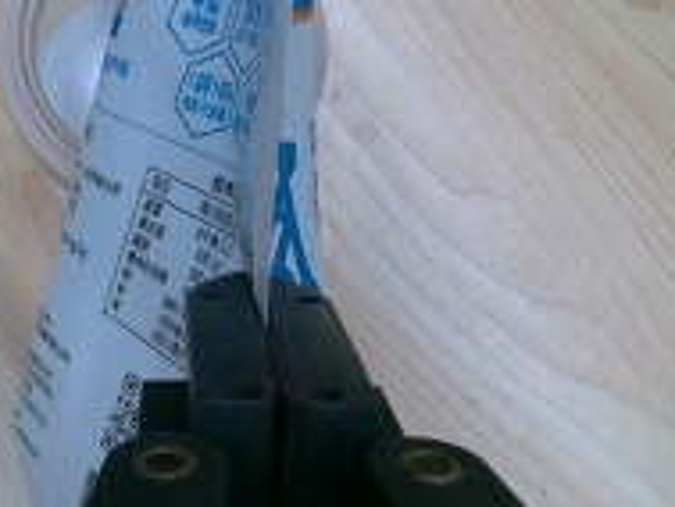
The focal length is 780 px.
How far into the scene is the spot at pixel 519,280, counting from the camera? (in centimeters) The camera sees the spot at pixel 519,280 at a depth of 29.9 centimeters.
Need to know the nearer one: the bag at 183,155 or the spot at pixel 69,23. Of the spot at pixel 69,23 and the bag at 183,155, the one nearer the lens is the bag at 183,155.
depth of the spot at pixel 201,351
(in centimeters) The spot at pixel 201,351 sits 8.9 centimeters from the camera.
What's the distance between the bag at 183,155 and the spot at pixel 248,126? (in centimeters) The distance from the bag at 183,155 to the spot at pixel 248,126 is 1.3 centimeters.
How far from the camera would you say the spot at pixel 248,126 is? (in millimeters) The depth of the spot at pixel 248,126 is 132 millimeters.
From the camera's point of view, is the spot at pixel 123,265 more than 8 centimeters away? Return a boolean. True
